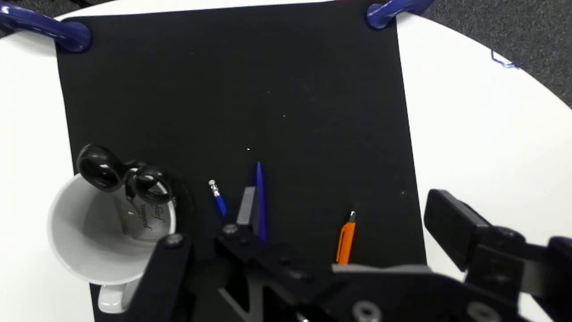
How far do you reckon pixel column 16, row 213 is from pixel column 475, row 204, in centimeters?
roughly 50.8 centimeters
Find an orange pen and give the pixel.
column 346, row 243
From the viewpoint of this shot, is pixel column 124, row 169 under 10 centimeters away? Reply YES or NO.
NO
